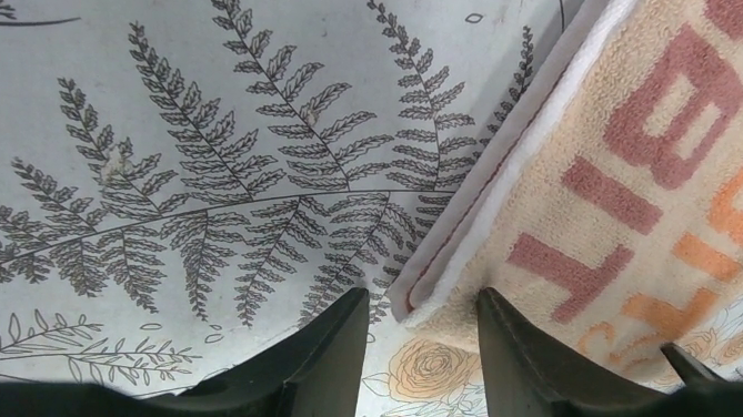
the towel at [726, 122] separation from fingertips (cm): 10.6
